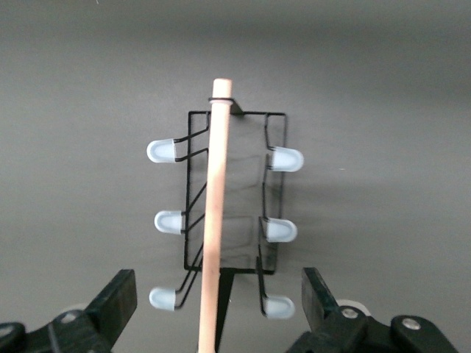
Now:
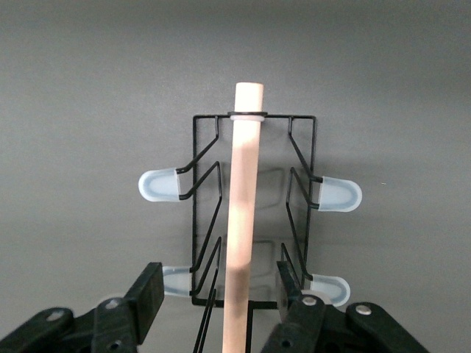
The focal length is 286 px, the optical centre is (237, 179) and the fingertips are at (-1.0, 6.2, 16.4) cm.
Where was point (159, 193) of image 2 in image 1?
[161, 156]
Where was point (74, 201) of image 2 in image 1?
[88, 181]
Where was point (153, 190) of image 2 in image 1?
[157, 154]
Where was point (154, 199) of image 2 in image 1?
[157, 161]
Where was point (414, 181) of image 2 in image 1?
[366, 167]
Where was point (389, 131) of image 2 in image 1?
[345, 126]
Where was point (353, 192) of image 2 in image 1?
[296, 156]
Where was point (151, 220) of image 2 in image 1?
[152, 198]
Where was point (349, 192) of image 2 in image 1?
[294, 157]
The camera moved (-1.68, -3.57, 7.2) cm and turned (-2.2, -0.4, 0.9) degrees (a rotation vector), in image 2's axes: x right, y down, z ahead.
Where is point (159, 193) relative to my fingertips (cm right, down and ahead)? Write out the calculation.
Match in image 1: (161, 156)
Lens distortion: small
Without the rotation = (161, 156) rotated by (2.2, 0.4, -0.9) degrees = (162, 146)
Disparity in y = 146 - 193 = -47 px
Pixels from centre = 146 - 179 = -33 px
Depth = (focal length × move down - pixels from centre × move ahead) / disparity = (286 × (-3.57) - (-33) × 7.2) / (-47) = (-1021.02 - (-237.6)) / (-47) = -783.42 / (-47) = 16.7 cm
Right of the camera = (x - centre x) × depth / focal length = (159 - 237) × 16.7 / 286 = -4.6 cm
Down from the camera = (y - centre y) × depth / focal length = (193 - 179) × 16.7 / 286 = 0.8 cm
From the fingertips = (right, down, depth) - fingertips = (-4.6, 0.8, 16.7) - (-1.0, 6.2, 16.4) = (-3.6, -5.4, 0.3) cm
Between the fingers? no
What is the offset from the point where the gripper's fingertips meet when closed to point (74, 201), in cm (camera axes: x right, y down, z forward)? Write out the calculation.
Match in image 1: (88, 181)
Lens distortion: small
Without the rotation = (88, 181) rotated by (2.2, 0.4, -0.9) degrees = (90, 172)
Disparity in y = 172 - 201 = -29 px
Pixels from centre = 172 - 179 = -7 px
Depth = (focal length × move down - pixels from centre × move ahead) / disparity = (286 × (-3.57) - (-7) × 7.2) / (-29) = (-1021.02 - (-50.4)) / (-29) = -970.62 / (-29) = 33.5 cm
Right of the camera ≈ -19.3 cm
Down from the camera ≈ 2.6 cm
From the fingertips = (right, down, depth) - fingertips = (-19.3, 2.6, 33.5) - (-1.0, 6.2, 16.4) = (-18.3, -3.6, 17.1) cm
Between the fingers? no
